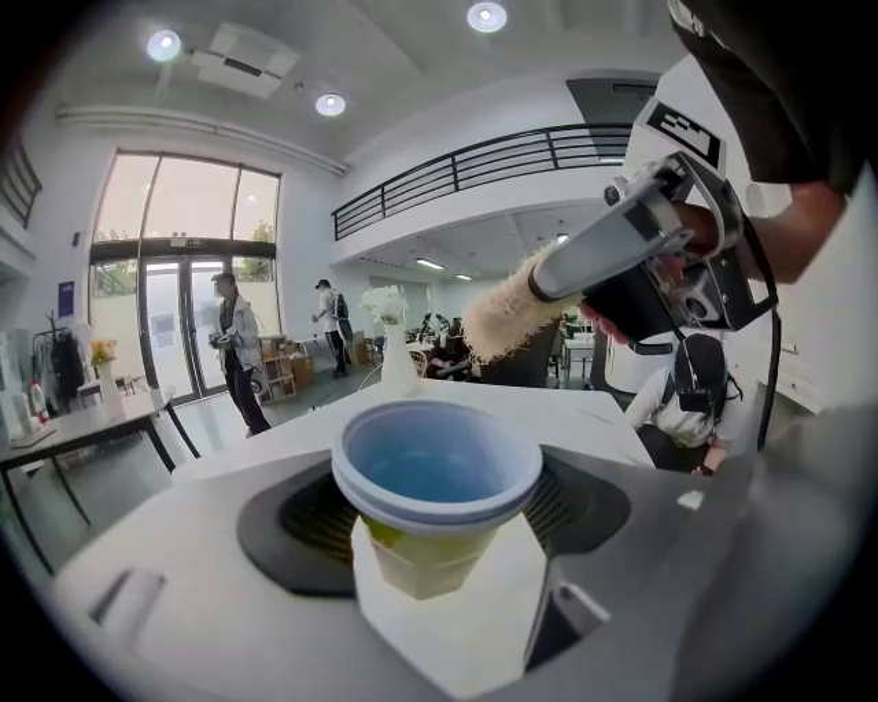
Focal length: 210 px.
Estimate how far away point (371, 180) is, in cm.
349.8
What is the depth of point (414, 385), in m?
0.576
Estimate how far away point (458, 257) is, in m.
4.846
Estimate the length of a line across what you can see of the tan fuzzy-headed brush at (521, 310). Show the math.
True span ≈ 3.6 cm
Edges: (501, 284), (537, 331)
Span in the image = sqrt((537 - 501)^2 + (331 - 284)^2) = 59 px
